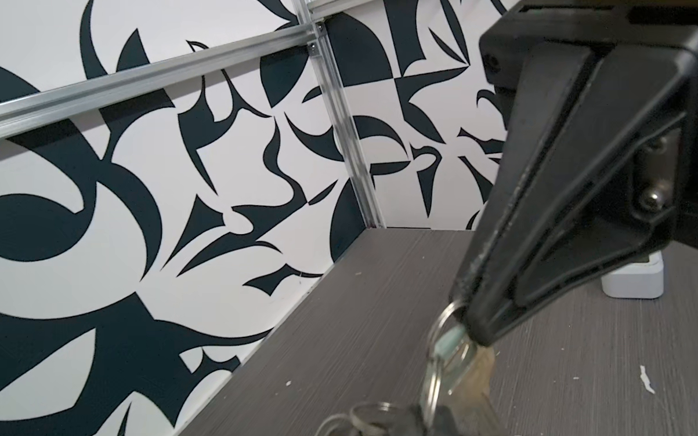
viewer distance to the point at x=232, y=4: 0.689 m
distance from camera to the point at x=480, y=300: 0.094 m
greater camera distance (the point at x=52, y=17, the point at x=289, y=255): the point at x=289, y=255
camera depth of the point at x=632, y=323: 0.439 m
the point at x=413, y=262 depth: 0.733 m
